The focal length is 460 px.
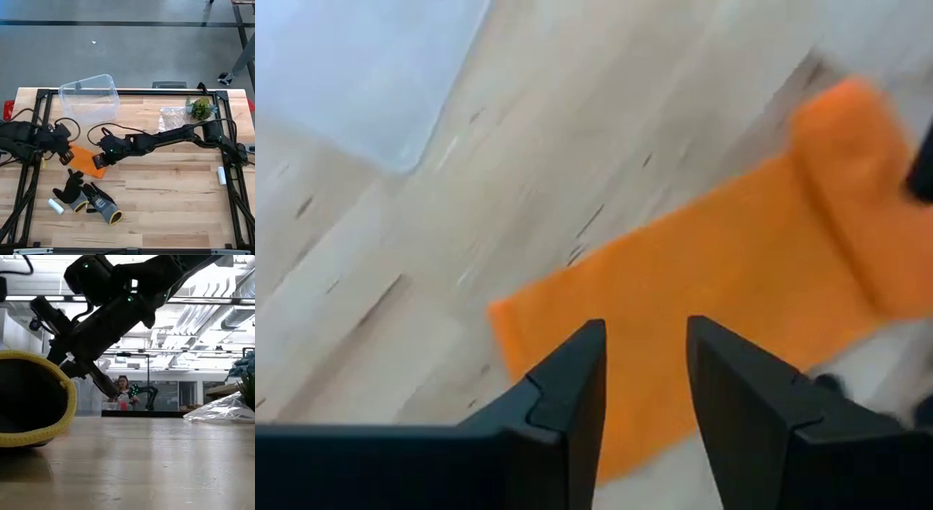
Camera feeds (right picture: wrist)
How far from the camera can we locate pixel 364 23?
0.845 feet

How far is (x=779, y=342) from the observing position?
231mm

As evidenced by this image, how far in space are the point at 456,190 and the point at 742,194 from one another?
15.2 centimetres

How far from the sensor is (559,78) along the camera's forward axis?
0.251 metres

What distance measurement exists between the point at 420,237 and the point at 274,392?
0.349ft

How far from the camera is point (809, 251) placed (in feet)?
0.775

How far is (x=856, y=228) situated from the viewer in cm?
22.7

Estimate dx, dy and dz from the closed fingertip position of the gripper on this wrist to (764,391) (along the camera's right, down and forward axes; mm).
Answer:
(12, 0, -42)

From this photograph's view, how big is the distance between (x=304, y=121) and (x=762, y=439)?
278mm

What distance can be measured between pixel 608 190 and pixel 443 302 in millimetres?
103

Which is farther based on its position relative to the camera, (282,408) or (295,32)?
(295,32)

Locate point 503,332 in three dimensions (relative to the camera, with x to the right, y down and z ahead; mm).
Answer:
(-46, 39, 234)

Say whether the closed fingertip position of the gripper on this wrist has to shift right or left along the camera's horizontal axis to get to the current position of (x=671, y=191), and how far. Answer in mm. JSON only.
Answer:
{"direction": "right", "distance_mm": 27}

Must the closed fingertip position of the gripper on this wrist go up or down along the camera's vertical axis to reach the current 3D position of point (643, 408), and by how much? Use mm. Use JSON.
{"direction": "down", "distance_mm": 57}

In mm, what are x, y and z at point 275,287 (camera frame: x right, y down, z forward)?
(-165, 16, 240)

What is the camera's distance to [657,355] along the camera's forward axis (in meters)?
0.231

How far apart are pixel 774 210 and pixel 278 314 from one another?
0.862 ft

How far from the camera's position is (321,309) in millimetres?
237

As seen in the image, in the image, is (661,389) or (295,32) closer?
(661,389)

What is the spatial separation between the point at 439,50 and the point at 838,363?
270 mm

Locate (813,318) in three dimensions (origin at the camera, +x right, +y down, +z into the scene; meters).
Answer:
(0.114, 0.032, 0.232)

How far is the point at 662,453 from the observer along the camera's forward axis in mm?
225

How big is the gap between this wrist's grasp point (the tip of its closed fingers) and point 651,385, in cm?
13.0

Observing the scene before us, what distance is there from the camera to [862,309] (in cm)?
23.2
